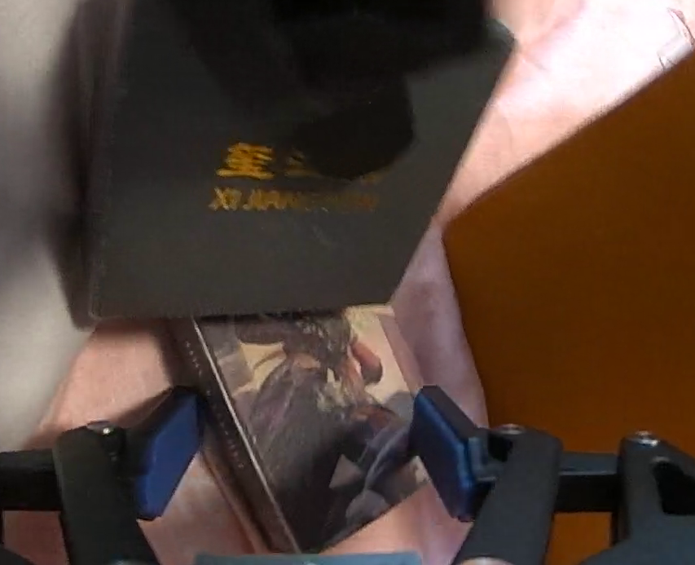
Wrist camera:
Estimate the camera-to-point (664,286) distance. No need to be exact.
130 millimetres
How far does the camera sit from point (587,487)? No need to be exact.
92 millimetres
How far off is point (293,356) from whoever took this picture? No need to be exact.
146 millimetres
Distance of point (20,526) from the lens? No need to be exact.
115 millimetres
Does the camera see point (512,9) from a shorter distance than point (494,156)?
no
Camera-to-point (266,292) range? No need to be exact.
133 millimetres
